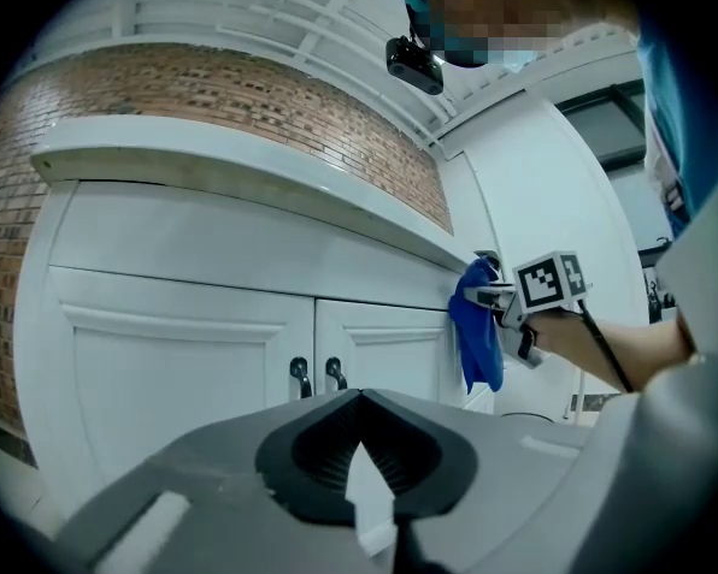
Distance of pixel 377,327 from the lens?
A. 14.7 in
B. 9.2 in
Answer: B. 9.2 in
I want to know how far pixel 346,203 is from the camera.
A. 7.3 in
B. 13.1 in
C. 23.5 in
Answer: A. 7.3 in
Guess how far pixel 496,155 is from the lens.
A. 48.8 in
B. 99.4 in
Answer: A. 48.8 in
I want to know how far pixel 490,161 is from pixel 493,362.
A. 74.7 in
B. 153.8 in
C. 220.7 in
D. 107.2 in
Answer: A. 74.7 in
